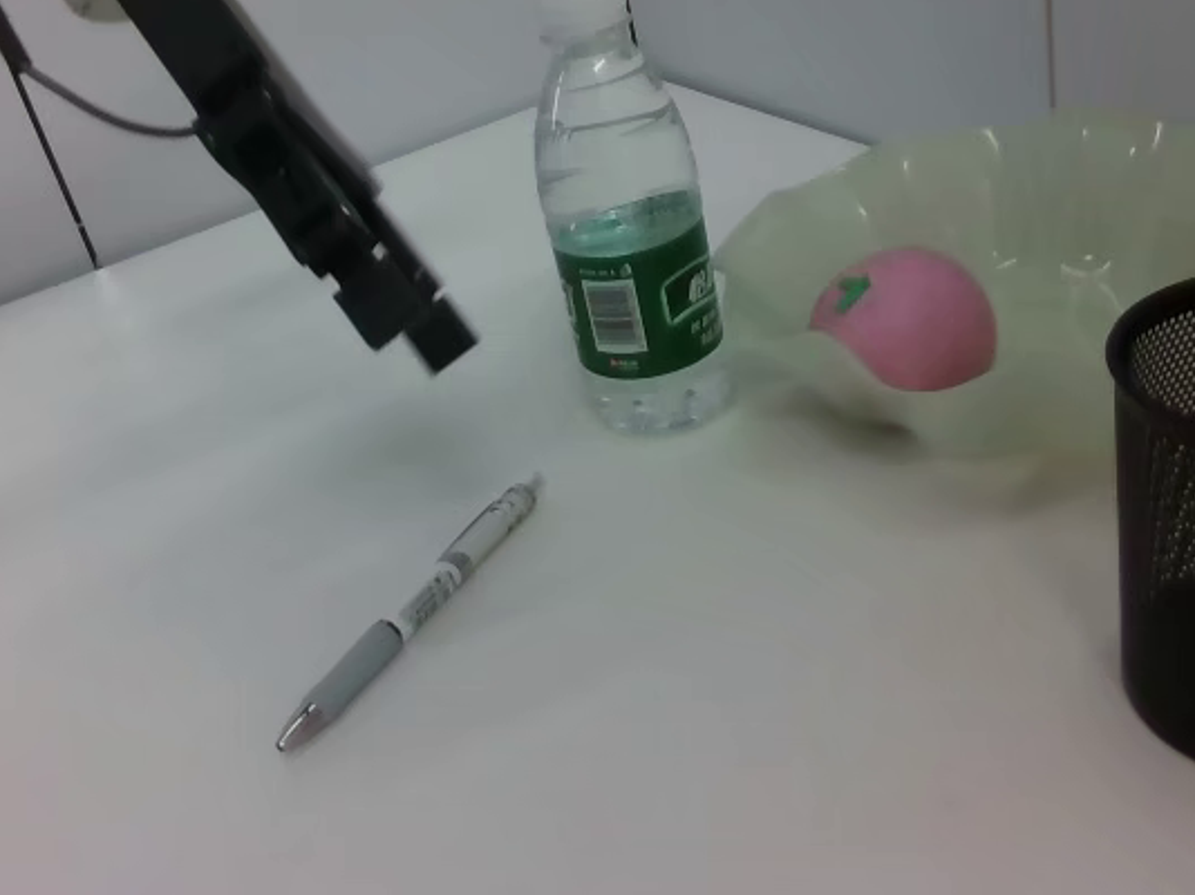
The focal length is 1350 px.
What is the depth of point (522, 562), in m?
0.486
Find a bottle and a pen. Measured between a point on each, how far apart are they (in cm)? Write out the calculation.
Bottle: pixel (618, 191), depth ≈ 49.0 cm
Pen: pixel (386, 638), depth ≈ 44.9 cm
Offset across the image ≈ 17.3 cm
Depth offset = 49.0 − 44.9 = 4.1 cm
Total distance = √(offset across the image² + depth offset²) = √(17.3² + 4.1²) = 17.8 cm
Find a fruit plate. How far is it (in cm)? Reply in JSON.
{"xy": [1073, 213], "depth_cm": 56.2}
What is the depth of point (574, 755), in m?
0.397
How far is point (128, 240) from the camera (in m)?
0.880
